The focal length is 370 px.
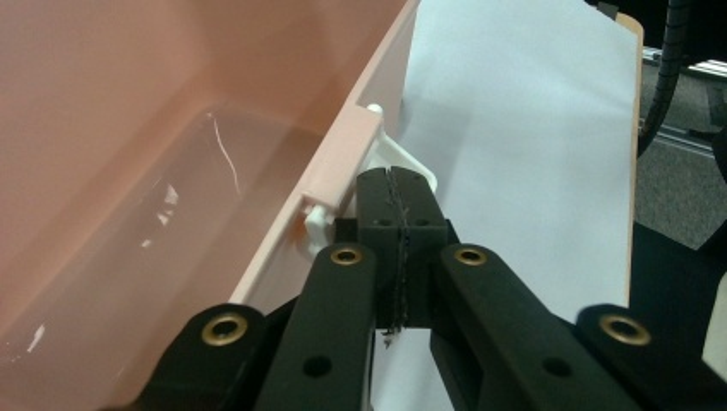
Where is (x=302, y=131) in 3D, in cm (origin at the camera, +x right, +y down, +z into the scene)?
(-4.4, -5.4, 26.7)

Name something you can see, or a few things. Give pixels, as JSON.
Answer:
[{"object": "white latch", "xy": [388, 153]}]

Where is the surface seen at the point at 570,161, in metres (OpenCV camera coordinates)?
(0.147, -0.031, 0.263)

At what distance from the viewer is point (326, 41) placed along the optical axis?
0.680 feet

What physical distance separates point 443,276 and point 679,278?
368 millimetres

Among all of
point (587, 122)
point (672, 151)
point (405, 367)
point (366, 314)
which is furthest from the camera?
point (672, 151)

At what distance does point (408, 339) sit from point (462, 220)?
82mm

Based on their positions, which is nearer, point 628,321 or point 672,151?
point 628,321

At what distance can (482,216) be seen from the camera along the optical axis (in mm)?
236

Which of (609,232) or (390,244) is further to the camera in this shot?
(609,232)

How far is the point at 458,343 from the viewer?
0.072 m

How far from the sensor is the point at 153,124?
0.788ft

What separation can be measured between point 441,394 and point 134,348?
0.155m

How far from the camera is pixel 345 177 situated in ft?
0.265

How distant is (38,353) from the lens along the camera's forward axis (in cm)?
18.3

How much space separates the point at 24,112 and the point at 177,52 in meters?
0.094

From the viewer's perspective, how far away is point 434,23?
0.344 metres

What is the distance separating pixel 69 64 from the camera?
0.598 feet
